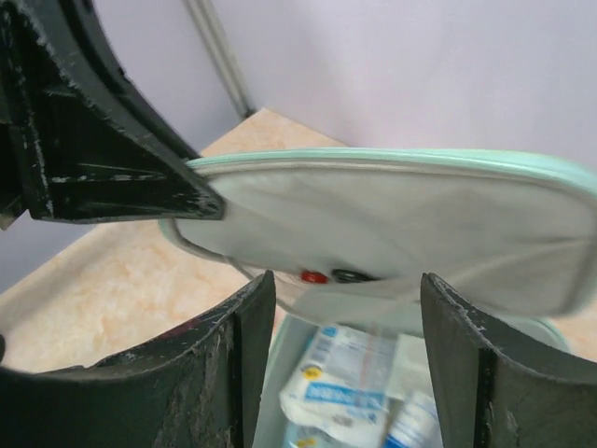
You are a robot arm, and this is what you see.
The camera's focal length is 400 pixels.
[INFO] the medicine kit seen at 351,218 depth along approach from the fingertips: 6.0 centimetres
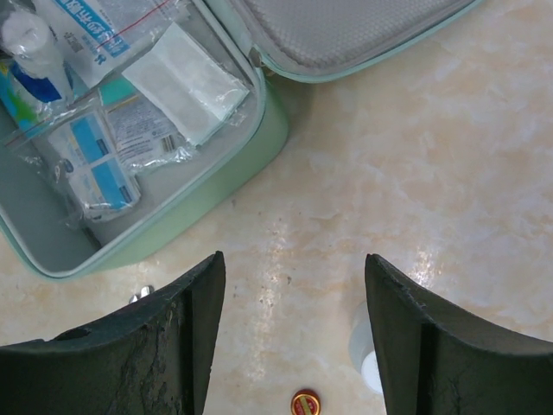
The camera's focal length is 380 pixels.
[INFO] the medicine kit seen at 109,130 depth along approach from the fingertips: 19.6 centimetres
